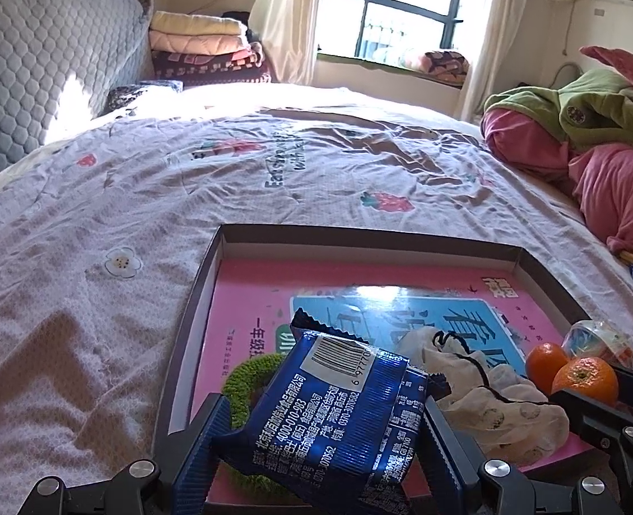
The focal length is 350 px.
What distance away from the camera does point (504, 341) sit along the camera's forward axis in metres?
0.23

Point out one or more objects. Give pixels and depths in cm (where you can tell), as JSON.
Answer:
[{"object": "blue snack packet", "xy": [340, 424], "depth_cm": 9.1}, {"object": "shallow box", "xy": [362, 237], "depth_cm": 30.4}, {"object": "bed", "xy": [49, 290], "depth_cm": 21.0}, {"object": "green fuzzy ring", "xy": [239, 380]}]

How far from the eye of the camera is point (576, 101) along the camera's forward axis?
0.65 meters

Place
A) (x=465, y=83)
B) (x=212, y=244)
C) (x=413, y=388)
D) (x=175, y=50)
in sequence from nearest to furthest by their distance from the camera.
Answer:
1. (x=413, y=388)
2. (x=212, y=244)
3. (x=175, y=50)
4. (x=465, y=83)

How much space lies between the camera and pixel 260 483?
0.12 metres

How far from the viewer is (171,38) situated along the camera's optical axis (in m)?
1.40

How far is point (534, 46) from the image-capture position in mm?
2365

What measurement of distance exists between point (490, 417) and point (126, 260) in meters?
0.28

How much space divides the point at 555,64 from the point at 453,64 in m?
1.13

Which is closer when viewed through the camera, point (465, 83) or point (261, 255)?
point (261, 255)

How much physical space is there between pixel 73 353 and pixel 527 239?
512mm

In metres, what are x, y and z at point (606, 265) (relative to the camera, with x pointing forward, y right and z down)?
(0.369, 0.415, -0.008)

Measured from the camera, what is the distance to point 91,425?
14.4cm

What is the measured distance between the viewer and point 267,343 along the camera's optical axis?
0.696ft

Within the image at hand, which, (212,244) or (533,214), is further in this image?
(533,214)

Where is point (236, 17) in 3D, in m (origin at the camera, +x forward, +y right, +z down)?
(2.078, -0.587, -1.816)

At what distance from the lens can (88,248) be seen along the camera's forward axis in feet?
0.86

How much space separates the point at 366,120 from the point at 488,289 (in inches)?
25.05
